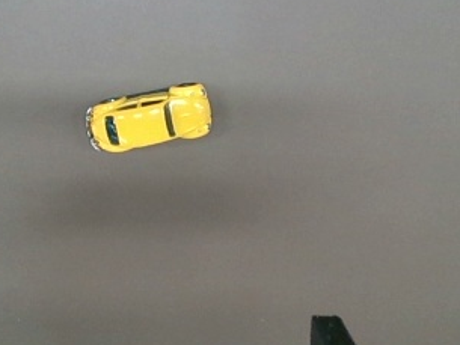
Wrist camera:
<question>For a two-finger grasp, how wide is the yellow beetle car at pixel (177, 112), in millimeters?</question>
<answer>I'd put it at 46 mm.</answer>
<question>Please tell me the depth of the yellow beetle car at pixel (177, 112) as seen from the camera. Give it in millimeters.</question>
<answer>It's about 493 mm away.</answer>
